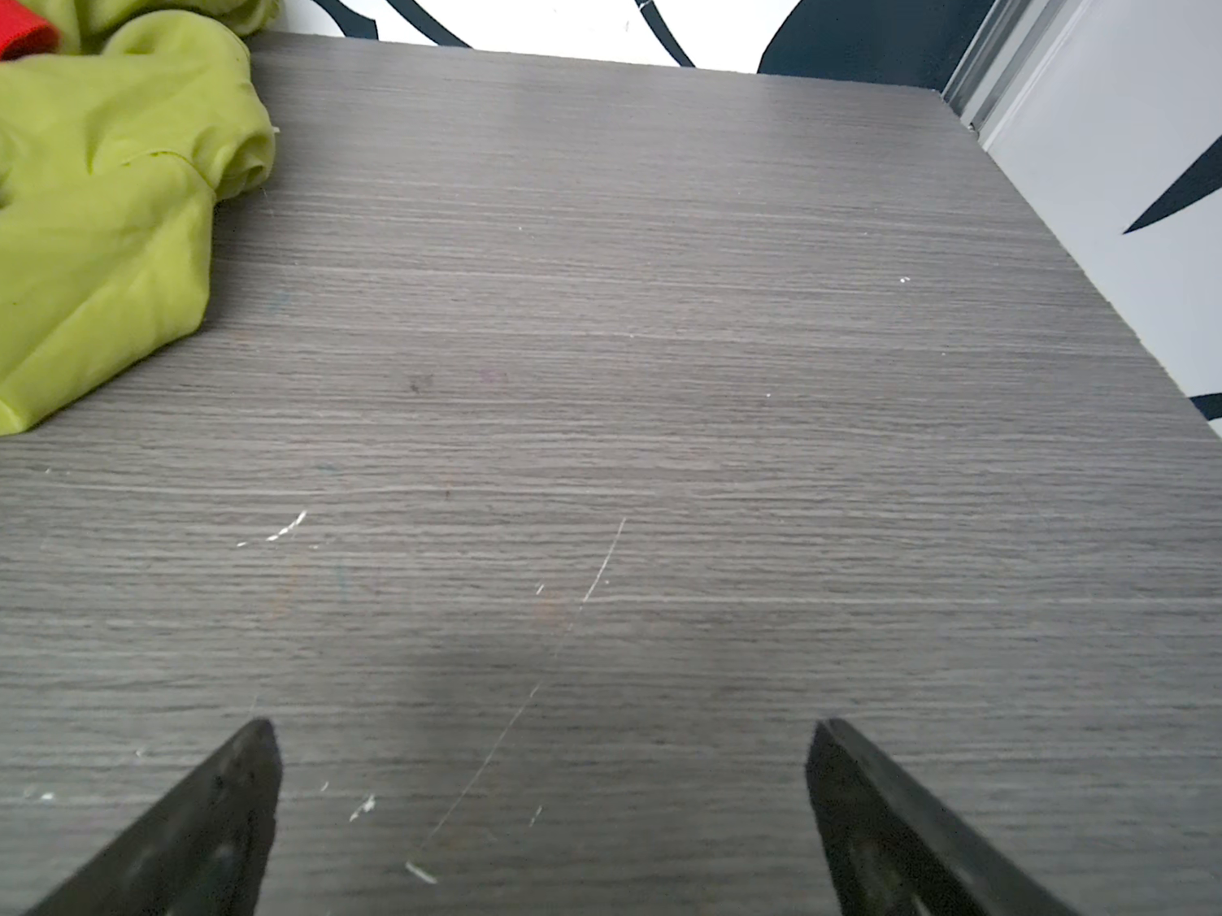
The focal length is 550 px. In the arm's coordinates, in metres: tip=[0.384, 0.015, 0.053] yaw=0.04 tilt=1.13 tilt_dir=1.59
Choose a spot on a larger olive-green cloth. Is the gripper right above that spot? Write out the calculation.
Larger olive-green cloth: at (7, 263)
Spot straight below the gripper: (539, 782)
Offset right in the picture: about -0.149 m
Offset up in the picture: about 0.111 m
Picture right, in the arm's axes = (cos(yaw), sin(yaw)) = (cos(0.04), sin(0.04)) = (0.999, 0.040)
Picture up, in the arm's axes = (-sin(yaw), cos(yaw)) = (-0.040, 0.999)
Move = offset right * picture right + offset up * picture up = -0.149 * (0.999, 0.040) + 0.111 * (-0.040, 0.999) = (-0.153, 0.105) m
New position = tip + move = (0.384, 0.015) + (-0.153, 0.105) = (0.231, 0.120) m
Length of the move = sqrt((-0.153)^2 + 0.105^2) = 0.186 m
Lined up (within 0.02 m)? 0.186 >= 0.02, so no
